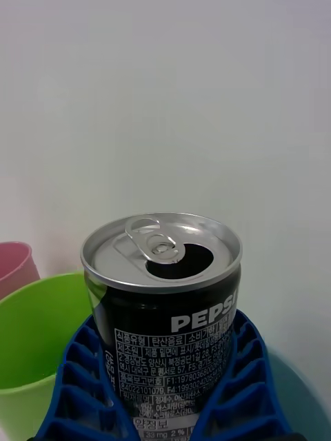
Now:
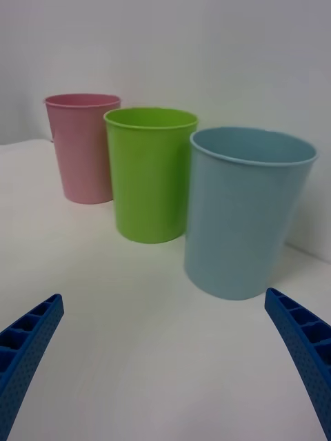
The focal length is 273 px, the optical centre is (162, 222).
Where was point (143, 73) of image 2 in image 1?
[56, 212]
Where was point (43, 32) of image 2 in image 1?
out of view
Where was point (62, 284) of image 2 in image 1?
out of view
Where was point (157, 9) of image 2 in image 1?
[49, 141]
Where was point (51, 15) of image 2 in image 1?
out of view
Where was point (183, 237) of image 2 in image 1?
out of view
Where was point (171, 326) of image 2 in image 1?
out of view
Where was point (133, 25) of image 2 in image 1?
[30, 159]
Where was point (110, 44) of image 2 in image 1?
[14, 179]
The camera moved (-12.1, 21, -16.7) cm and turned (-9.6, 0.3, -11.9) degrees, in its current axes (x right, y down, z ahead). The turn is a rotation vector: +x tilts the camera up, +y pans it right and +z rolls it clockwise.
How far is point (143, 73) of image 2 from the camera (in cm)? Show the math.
In image 1: (56, 212)
Lens distortion: small
Without the rotation = (56, 212) rotated by (9.6, -0.3, 11.9) degrees = (61, 143)
Parallax in x = 61 - 143 = -82 px
Pixels from centre = 61 - 162 = -101 px
Depth = (focal length · move right - pixels from centre · move ahead) / parallax = (273 · (-12.1) - (-101) · (-16.7)) / (-82) = (-3303.3 - 1686.7) / (-82) = -4990 / (-82) = 60.9 cm
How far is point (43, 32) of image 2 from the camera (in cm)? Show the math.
In image 1: out of view, so can't triangulate
Estimated depth ≈ 78.5 cm
